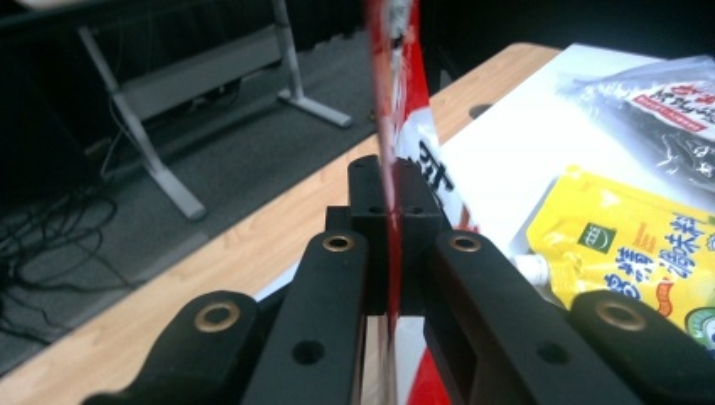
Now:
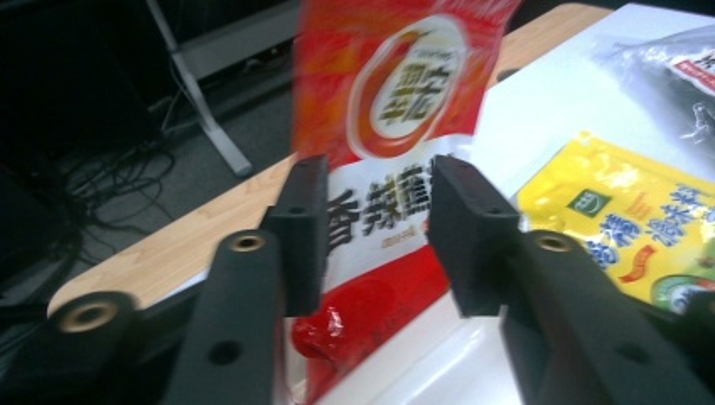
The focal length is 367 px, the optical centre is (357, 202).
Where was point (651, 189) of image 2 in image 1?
[649, 220]
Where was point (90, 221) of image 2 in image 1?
[12, 283]
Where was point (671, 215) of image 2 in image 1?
[677, 244]
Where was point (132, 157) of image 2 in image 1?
[65, 206]
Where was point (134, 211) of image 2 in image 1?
[69, 267]
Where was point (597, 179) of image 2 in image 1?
[597, 212]
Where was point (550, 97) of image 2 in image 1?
[528, 131]
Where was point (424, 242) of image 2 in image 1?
hidden
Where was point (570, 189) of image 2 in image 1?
[574, 224]
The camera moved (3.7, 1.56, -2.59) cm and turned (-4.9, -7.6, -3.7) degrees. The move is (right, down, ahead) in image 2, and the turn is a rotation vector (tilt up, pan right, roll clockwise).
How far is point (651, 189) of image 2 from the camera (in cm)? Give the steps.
Match in image 1: (649, 220)
Lens distortion: small
With the camera's turn undone = (649, 220) rotated by (4.9, 7.6, 3.7) degrees = (736, 212)
Shift in x = 736 - 651 = 85 px
Pixels from centre = 736 - 357 = 379 px
Depth = (focal length · move right - pixels from centre · move ahead) / shift = (367 · 3.7 - 379 · (-2.59)) / 85 = (1357.9 - (-981.61)) / 85 = 2339.51 / 85 = 27.5 cm
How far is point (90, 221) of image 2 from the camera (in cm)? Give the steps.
Match in image 1: (12, 283)
Lens distortion: small
With the camera's turn undone = (12, 283) rotated by (4.9, 7.6, 3.7) degrees = (94, 226)
Shift in y = 226 - 221 = 5 px, too small to triangulate
Depth by eye ≈ 133.8 cm
